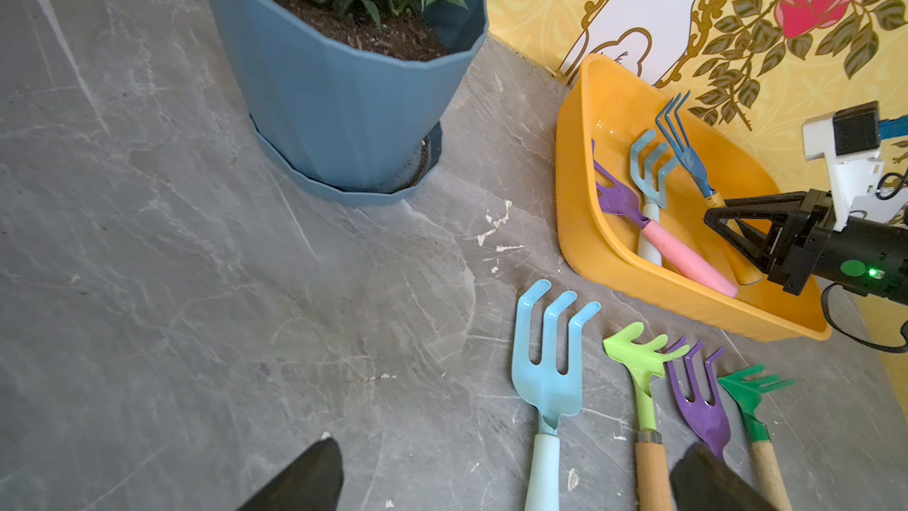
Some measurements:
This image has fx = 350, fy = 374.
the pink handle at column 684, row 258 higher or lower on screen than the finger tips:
higher
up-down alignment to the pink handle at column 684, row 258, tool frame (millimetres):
down 67
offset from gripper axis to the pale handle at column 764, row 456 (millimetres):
right 254, then down 220
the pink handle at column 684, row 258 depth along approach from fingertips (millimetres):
255
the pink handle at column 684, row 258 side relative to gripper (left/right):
right
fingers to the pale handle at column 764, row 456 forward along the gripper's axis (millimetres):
159
